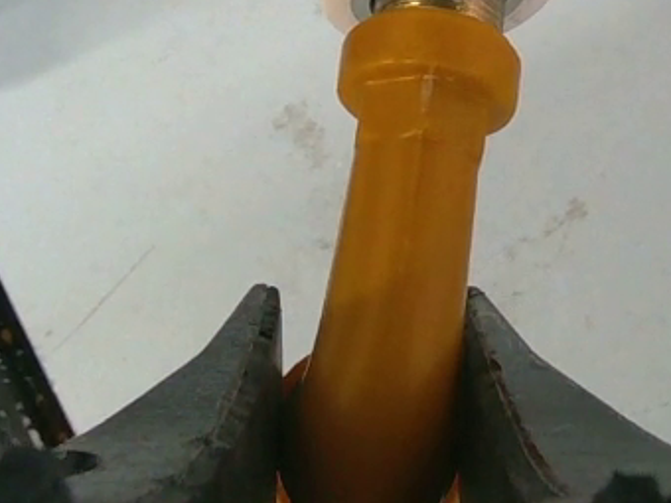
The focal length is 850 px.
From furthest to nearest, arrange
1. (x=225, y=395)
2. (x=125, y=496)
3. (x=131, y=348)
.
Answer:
(x=131, y=348) → (x=225, y=395) → (x=125, y=496)

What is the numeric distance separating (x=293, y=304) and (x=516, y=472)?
0.35 meters

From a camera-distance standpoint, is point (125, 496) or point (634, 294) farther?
point (634, 294)

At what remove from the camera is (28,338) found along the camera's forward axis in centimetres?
41.9

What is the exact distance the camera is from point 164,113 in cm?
43.2

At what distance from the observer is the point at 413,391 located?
10.7cm

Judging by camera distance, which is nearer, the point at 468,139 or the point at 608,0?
the point at 468,139

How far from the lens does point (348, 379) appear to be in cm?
10.7

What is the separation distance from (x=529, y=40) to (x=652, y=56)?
0.218 feet

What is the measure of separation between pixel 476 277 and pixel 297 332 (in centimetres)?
9.3

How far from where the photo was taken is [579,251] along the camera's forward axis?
42.5 centimetres

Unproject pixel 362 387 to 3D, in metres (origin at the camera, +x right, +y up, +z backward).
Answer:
(0.003, -0.017, -0.107)

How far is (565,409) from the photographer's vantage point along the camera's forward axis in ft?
0.30

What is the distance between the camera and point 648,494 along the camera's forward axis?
40 mm

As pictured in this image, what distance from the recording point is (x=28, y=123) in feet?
1.41

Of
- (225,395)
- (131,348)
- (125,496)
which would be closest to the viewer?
(125,496)

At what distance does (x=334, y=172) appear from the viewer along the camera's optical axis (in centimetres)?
42.9

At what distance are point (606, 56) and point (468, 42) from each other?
354mm

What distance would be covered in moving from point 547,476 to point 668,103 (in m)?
0.41

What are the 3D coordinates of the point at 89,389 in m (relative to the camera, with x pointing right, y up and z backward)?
(-0.117, -0.065, -0.415)

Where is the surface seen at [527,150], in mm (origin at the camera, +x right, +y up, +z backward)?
(99, 52, -431)
